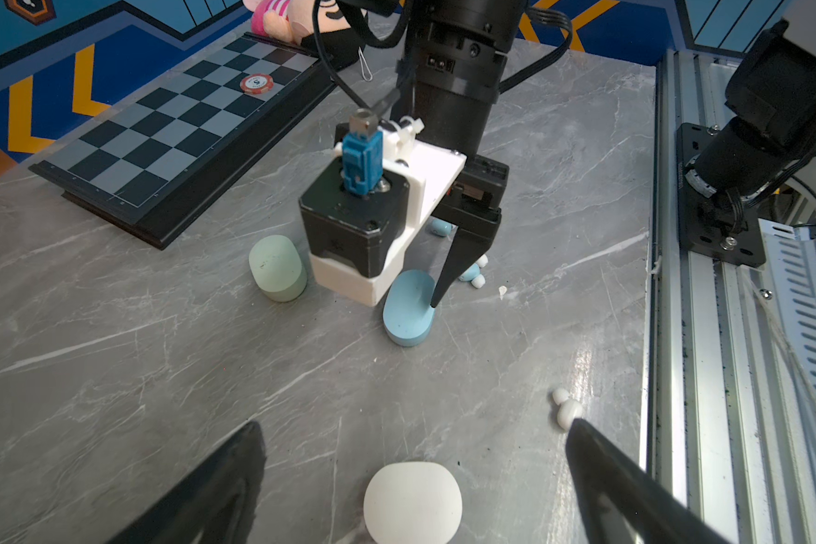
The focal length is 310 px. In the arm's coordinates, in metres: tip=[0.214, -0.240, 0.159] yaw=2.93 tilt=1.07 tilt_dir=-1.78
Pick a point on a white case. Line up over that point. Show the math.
White case: pixel (412, 502)
Spot straight below the gripper: (415, 467)
Error right in the picture ≈ -0.003 m
Error up in the picture ≈ -0.017 m
Picture right, in the arm's axes = (cos(yaw), sin(yaw)) = (cos(2.93), sin(2.93)) = (-0.978, 0.210)
Picture up, in the arm's axes = (-sin(yaw), cos(yaw)) = (-0.210, -0.978)
Move = error right * picture right + error up * picture up = -0.003 * (-0.978, 0.210) + (-0.017) * (-0.210, -0.978) = (0.007, 0.016) m
New position = tip + move = (0.214, -0.240) + (0.007, 0.016) = (0.221, -0.224) m
Distance to move = sqrt(0.007^2 + 0.016^2) = 0.017 m
Lined up before the move (within 0.02 m)? 0.017 < 0.02, so yes
